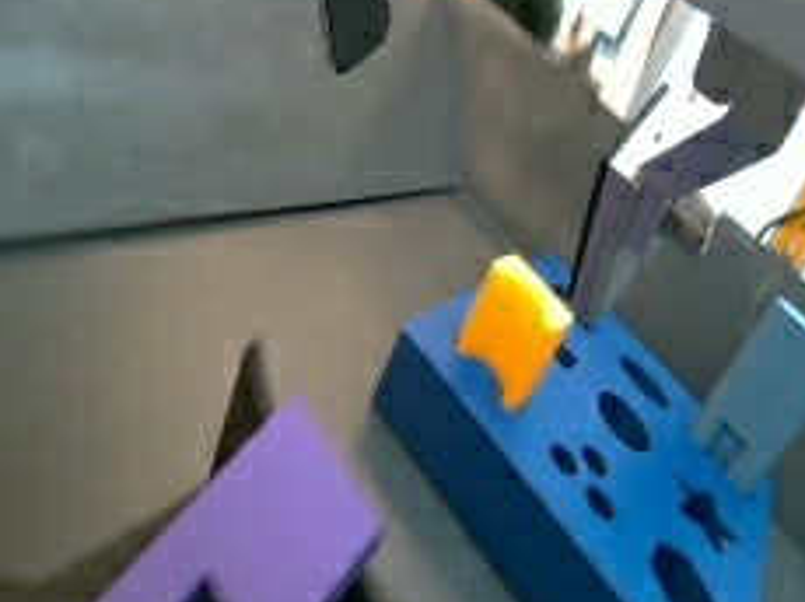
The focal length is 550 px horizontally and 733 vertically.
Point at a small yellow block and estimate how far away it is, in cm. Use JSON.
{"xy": [516, 327], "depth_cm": 33.4}
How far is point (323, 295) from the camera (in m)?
0.398
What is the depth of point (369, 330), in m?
0.398
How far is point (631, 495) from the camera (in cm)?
33.2
